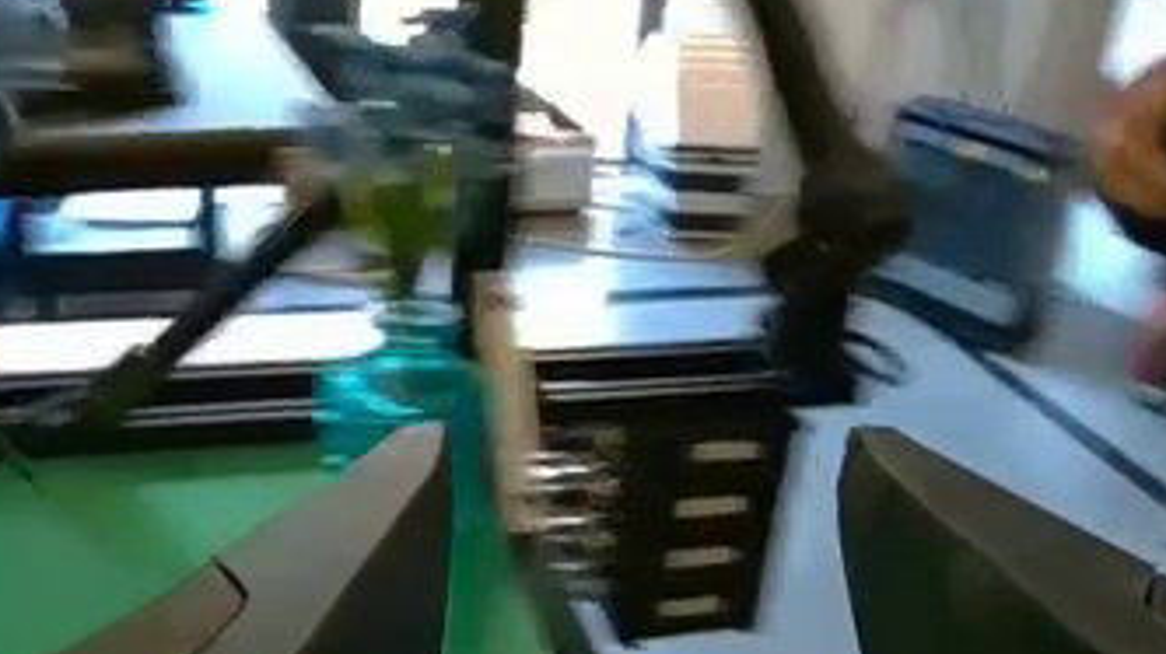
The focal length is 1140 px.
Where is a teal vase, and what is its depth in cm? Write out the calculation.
Pixel: (407, 382)
Edge pixels: (320, 426), (480, 409)
Apparent size = sqrt((480 - 320)^2 + (426 - 409)^2) = 161 px
Physical size ≈ 8.3 cm
Distance from the camera = focal length * physical size / apparent size = 1140 * 8.3 / 161 = 58.8 cm
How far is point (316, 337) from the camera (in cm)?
77.5
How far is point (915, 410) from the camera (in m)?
2.574
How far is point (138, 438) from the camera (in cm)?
66.2
